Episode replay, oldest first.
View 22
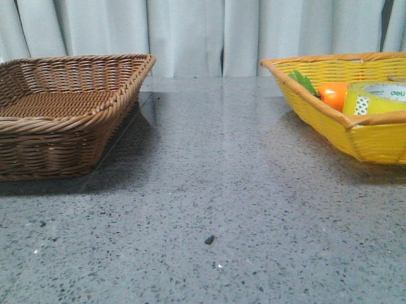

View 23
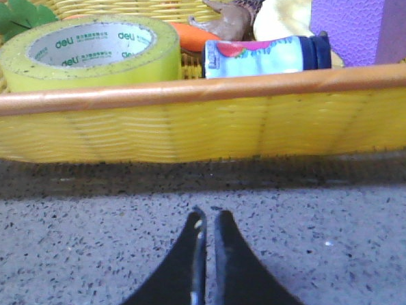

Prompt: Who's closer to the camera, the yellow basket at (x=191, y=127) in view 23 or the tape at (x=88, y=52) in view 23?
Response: The yellow basket, I think.

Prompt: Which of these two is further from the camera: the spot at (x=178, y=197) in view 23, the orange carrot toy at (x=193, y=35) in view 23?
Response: The orange carrot toy at (x=193, y=35) in view 23 is more distant.

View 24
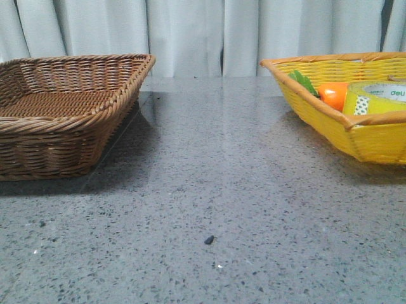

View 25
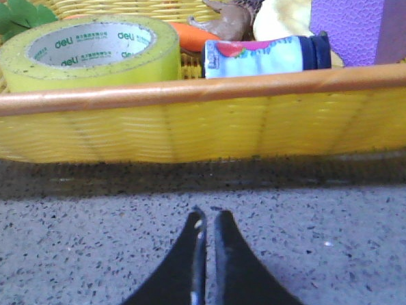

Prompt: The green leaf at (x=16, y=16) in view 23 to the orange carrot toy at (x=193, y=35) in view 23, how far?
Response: It's about 5.9 in.

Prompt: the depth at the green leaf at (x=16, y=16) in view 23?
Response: It's roughly 11.2 in from the lens.

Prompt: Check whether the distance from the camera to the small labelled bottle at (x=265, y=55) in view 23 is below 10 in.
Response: Yes

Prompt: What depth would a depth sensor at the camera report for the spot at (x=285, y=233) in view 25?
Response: 6.6 in, roughly.

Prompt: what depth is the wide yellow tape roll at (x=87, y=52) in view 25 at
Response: I'd estimate 10.2 in.

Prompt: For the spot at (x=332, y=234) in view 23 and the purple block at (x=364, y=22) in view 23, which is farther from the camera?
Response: The purple block at (x=364, y=22) in view 23 is the more distant one.

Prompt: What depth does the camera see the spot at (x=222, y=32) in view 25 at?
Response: Estimated at 12.0 in.

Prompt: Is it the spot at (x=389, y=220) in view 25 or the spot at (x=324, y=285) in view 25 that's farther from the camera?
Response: Probably the spot at (x=389, y=220) in view 25.

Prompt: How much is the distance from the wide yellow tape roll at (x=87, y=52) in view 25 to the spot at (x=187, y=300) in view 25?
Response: 9.3 in or so.

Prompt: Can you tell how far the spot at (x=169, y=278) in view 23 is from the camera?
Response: Somewhere near 3.0 in.

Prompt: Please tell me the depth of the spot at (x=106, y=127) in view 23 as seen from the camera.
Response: Maybe 6.2 in.

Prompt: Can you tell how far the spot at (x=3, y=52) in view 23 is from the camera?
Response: Its depth is about 8.2 in.

